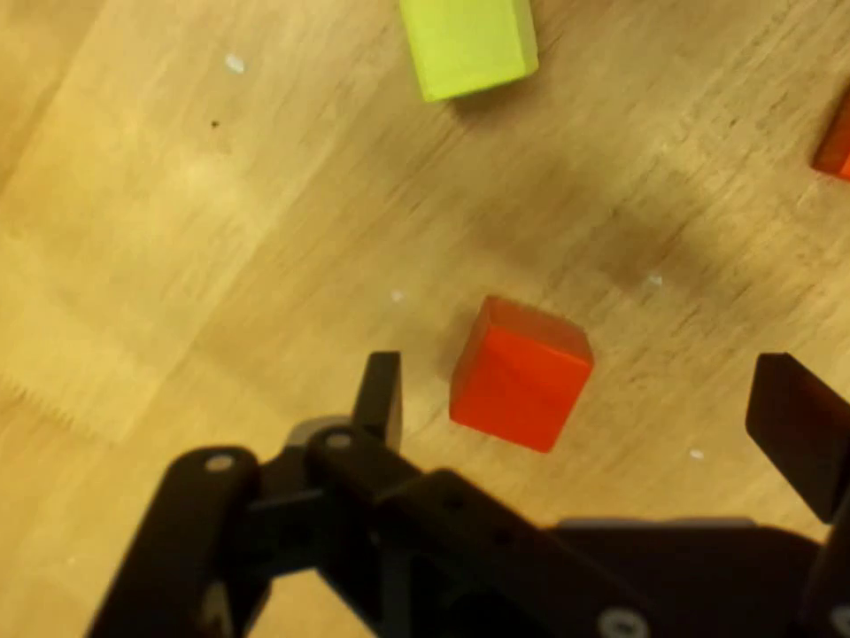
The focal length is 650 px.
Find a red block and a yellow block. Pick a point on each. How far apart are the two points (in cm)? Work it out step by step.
Red block: pixel (523, 366), depth: about 20.3 cm
Yellow block: pixel (473, 41), depth: about 16.6 cm
Gap across the image: about 8.7 cm
Depth gap = 20.3 - 16.6 = 3.7 cm
Straight-line distance = sqrt(gap across the image^2 + depth gap^2) = sqrt(8.7^2 + 3.7^2) = 9.5 cm
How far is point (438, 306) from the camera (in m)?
0.23
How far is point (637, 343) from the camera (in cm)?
22.9
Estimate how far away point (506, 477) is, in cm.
25.2
